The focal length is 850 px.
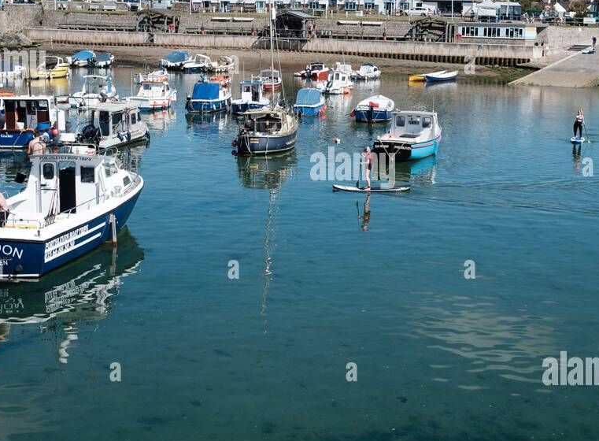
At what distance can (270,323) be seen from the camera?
23857 millimetres

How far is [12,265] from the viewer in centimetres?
2642

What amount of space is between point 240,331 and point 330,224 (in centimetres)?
1164

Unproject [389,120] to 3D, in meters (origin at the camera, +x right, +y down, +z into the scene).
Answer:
(6.87, -7.62, 64.69)

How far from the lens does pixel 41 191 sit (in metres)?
30.2

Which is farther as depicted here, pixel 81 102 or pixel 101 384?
pixel 81 102

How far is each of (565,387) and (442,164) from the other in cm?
2884

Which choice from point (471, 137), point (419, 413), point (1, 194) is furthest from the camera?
point (471, 137)

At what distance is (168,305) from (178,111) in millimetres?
47625

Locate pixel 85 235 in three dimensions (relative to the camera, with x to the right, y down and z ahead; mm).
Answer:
(-7076, 475, 28747)

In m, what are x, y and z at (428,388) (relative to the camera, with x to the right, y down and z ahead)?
(3.02, 3.92, 19.82)

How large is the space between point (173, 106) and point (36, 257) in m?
48.2

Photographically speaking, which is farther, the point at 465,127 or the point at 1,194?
the point at 465,127

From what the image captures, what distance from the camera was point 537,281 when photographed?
27143 mm

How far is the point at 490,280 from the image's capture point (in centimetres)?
2727

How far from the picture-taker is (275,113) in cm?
5005

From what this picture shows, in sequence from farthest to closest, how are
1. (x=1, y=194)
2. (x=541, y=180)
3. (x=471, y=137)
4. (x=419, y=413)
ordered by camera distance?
(x=471, y=137) → (x=541, y=180) → (x=1, y=194) → (x=419, y=413)

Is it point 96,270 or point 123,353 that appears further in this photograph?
point 96,270

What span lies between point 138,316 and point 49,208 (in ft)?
25.0

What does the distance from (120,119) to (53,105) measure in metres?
3.97

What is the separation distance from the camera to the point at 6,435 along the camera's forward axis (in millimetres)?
17963

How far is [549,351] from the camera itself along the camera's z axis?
21.8 meters

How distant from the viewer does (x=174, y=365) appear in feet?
69.4
